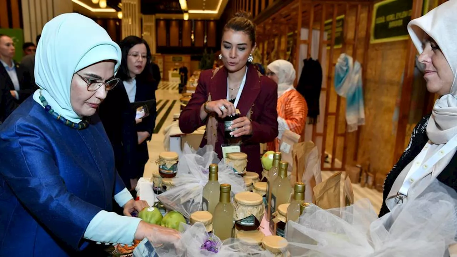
Prompt: The eyeglasses near (99, 84) are how far from the turquoise beaded necklace near (60, 118)? [metres]
Response: The distance of the turquoise beaded necklace near (60, 118) from the eyeglasses near (99, 84) is about 0.16 m.

Prompt: What is the depth value of the turquoise beaded necklace near (60, 118)? [metres]
Response: The turquoise beaded necklace near (60, 118) appears at a camera distance of 1.25 m.

Prompt: Please tell me whether pixel (82, 65) or the glass bottle with yellow liquid near (280, 190) is farther from the camera.
Response: Comparing pixel (82, 65) with the glass bottle with yellow liquid near (280, 190), the object at greater depth is the glass bottle with yellow liquid near (280, 190).

Prompt: How far into the scene is the eyeglasses near (99, 84), counting from the camera? [metres]
Response: The z-distance from the camera to the eyeglasses near (99, 84) is 1.25 m.

Prompt: What is the Euclidean distance between the glass bottle with yellow liquid near (280, 190) and pixel (60, 147)? [metres]
Response: The distance separating the glass bottle with yellow liquid near (280, 190) and pixel (60, 147) is roughly 0.72 m.

Prompt: Range to the jar with fabric cover near (248, 211)? [metres]
Response: As far as I can tell, the jar with fabric cover near (248, 211) is 1.28 m from the camera.

